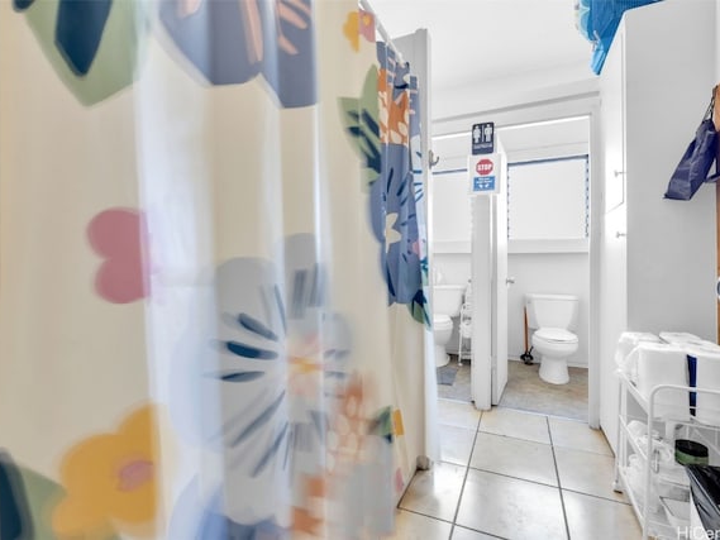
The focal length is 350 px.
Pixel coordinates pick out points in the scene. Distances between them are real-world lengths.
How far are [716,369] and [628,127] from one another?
40.2 inches

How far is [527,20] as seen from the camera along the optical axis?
213cm

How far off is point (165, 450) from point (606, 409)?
203 centimetres

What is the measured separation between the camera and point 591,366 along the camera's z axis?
76.3 inches

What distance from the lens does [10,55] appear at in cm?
41

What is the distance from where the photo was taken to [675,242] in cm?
139

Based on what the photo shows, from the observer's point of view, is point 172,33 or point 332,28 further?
point 332,28

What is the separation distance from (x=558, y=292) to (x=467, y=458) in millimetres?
2030

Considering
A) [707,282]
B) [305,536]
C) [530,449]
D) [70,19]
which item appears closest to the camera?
[70,19]

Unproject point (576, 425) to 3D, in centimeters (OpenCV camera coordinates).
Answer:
(125, 90, 196)

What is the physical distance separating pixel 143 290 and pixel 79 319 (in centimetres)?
8

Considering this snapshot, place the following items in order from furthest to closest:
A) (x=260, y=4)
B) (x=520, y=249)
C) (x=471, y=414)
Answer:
(x=520, y=249) → (x=471, y=414) → (x=260, y=4)

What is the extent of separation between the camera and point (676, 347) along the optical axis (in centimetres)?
111

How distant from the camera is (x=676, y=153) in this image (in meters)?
1.39

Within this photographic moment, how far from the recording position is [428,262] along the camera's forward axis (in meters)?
1.55

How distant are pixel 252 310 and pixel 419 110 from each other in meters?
1.34

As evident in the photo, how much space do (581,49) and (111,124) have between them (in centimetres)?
301

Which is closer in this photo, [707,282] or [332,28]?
[332,28]

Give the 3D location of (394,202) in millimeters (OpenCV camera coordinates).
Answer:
(130, -249, 1292)

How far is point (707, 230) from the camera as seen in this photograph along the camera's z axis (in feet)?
4.42

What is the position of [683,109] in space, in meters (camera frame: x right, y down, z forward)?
(1.34, -0.66, 1.38)

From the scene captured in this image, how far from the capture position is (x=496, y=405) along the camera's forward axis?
7.36ft

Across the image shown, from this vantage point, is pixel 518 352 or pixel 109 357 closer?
pixel 109 357
